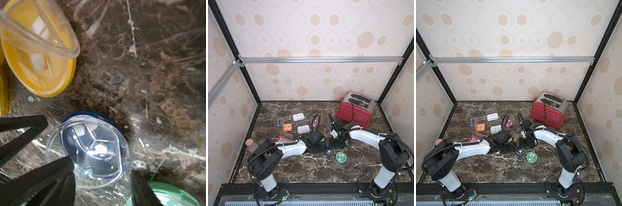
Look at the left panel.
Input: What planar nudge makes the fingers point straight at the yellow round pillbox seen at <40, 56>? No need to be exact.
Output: left 0.06 metres / up 0.08 metres
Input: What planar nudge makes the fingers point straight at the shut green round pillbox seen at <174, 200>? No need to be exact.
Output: right 0.06 metres / down 0.03 metres
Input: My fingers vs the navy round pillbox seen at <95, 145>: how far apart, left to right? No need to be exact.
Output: left 0.01 metres
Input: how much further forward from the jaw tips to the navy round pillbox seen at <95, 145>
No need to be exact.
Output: 0.04 metres
